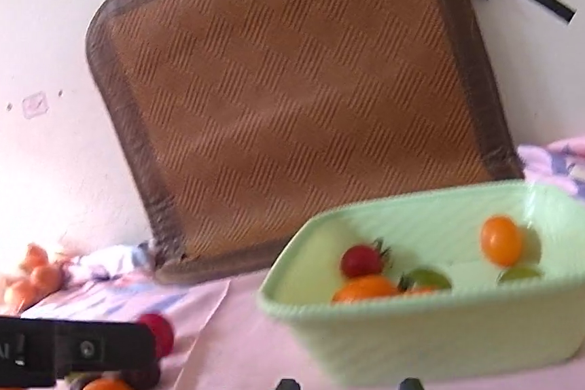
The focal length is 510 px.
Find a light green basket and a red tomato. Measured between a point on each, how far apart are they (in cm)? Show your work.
Light green basket: pixel (460, 339), depth ≈ 21.1 cm
Red tomato: pixel (362, 260), depth ≈ 33.6 cm
Difference in the image plane ≈ 5.2 cm
Depth difference = 33.6 - 21.1 = 12.5 cm
Distance = √(difference in the image plane² + depth difference²) = √(5.2² + 12.5²) = 13.5 cm
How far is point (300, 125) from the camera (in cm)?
47.4
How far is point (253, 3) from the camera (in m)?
0.433
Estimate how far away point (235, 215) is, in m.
0.514
